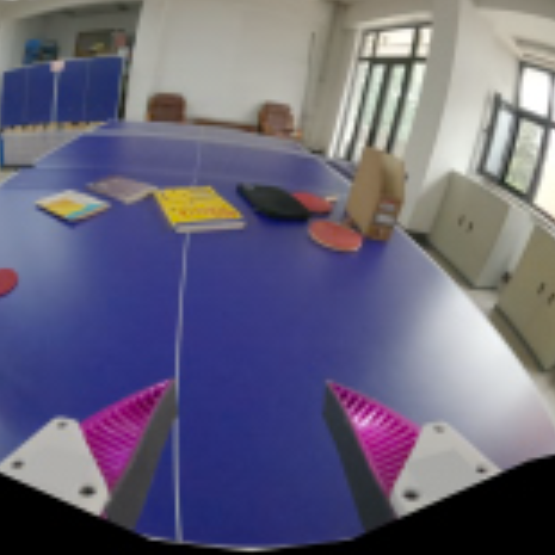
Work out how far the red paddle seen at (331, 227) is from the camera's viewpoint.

About 93.5 cm

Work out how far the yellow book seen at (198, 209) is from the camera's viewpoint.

About 81.7 cm

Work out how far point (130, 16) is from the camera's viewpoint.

About 506.8 cm

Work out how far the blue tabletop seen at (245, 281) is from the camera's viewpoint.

About 61.4 cm

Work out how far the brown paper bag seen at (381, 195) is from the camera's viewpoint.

About 89.4 cm

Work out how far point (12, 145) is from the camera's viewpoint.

About 85.4 cm

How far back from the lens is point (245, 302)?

About 55.8 cm

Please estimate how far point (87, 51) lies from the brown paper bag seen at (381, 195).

About 878.7 cm

